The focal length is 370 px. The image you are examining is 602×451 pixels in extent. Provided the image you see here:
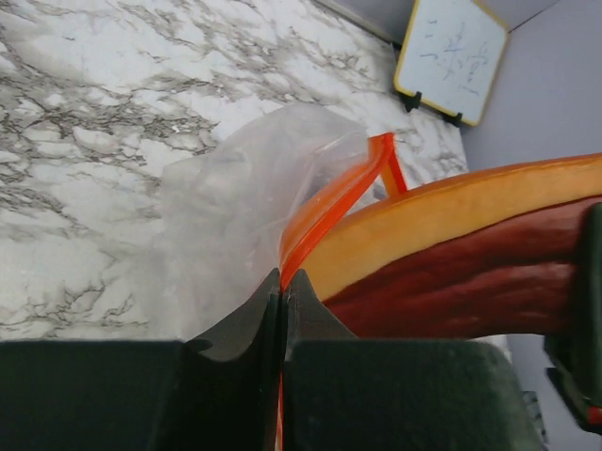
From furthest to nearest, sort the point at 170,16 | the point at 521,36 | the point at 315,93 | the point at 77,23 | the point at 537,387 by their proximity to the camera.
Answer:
the point at 521,36 > the point at 537,387 > the point at 315,93 > the point at 170,16 > the point at 77,23

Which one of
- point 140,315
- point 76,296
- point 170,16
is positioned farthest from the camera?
point 170,16

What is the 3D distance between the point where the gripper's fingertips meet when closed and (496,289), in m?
0.10

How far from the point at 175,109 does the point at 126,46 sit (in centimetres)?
8.1

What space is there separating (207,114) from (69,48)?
14.5cm

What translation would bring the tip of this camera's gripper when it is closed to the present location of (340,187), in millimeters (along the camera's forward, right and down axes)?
(5, 22, -36)

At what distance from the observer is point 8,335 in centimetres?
27.6

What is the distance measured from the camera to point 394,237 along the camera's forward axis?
0.17 metres

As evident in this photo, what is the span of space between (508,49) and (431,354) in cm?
97.1

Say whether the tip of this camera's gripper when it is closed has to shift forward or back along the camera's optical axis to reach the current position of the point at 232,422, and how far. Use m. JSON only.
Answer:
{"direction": "back", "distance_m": 0.095}

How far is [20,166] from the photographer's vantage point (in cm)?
30.8

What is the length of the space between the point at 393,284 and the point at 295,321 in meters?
0.10

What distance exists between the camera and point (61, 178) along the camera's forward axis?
32.5cm

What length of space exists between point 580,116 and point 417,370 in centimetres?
85.4

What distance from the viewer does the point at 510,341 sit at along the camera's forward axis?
2.472 ft

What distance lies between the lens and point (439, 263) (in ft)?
0.56

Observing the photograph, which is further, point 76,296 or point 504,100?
point 504,100

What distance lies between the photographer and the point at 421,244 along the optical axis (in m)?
0.17

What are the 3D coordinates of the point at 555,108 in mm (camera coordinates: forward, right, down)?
(716, 493, -240)

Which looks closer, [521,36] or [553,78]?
[553,78]

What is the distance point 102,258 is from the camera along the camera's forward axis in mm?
328

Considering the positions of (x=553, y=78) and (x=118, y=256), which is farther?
(x=553, y=78)

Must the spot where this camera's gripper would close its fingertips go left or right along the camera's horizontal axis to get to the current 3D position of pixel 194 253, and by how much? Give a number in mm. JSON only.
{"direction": "left", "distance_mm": 105}

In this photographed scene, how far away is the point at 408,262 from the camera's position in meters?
0.17

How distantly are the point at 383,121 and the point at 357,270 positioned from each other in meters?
0.53

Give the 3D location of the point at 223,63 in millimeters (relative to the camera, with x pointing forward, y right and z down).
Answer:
(468, -104, -214)

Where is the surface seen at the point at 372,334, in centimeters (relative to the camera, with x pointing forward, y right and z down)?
(19.1, 3.5, 5.4)
